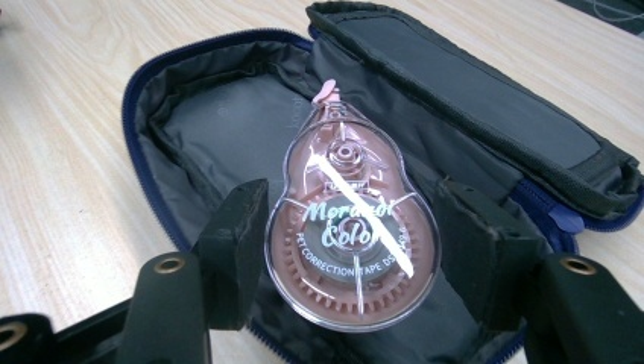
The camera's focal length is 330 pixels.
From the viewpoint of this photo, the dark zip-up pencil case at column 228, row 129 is 20.2 centimeters away.
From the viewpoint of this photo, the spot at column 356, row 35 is 21.0 centimeters away.
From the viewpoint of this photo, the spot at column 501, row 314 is 7.2 centimeters away.
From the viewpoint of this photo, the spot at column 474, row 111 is 16.6 centimeters away.
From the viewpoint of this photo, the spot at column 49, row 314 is 15.1 centimeters away.
